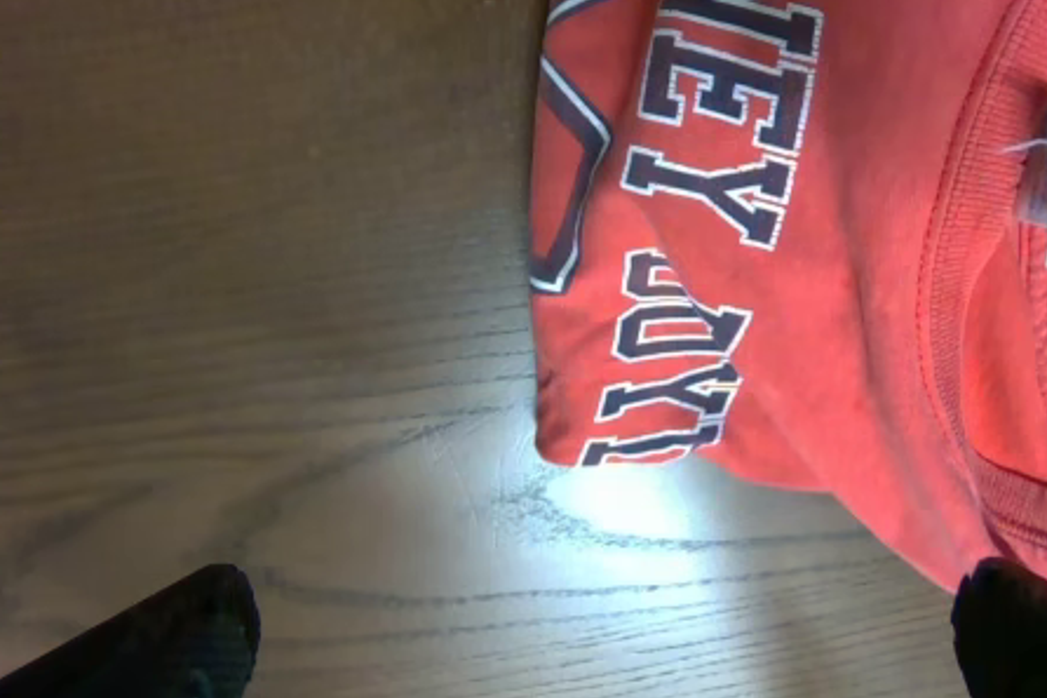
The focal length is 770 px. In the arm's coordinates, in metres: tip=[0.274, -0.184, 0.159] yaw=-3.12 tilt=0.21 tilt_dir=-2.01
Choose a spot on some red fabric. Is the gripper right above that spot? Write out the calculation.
Red fabric: pixel (829, 344)
Spot straight below the gripper: (560, 316)
Offset right in the image ~ 0.068 m
Offset up in the image ~ 0.004 m
Image right, in the arm's axes = (cos(yaw), sin(yaw)) = (cos(-3.12), sin(-3.12)) = (-1.000, -0.022)
Image up, in the arm's axes = (-sin(yaw), cos(yaw)) = (0.022, -1.000)
Move = offset right * image right + offset up * image up = 0.068 * (-1.000, -0.022) + 0.004 * (0.022, -1.000) = (-0.068, -0.005) m
Target = tip + move = (0.274, -0.184) + (-0.068, -0.005) = (0.206, -0.189) m
Length of the move = sqrt((-0.068)**2 + (-0.005)**2) = 0.068 m
Lined up (within 0.02 m)? 0.068 >= 0.02, so no
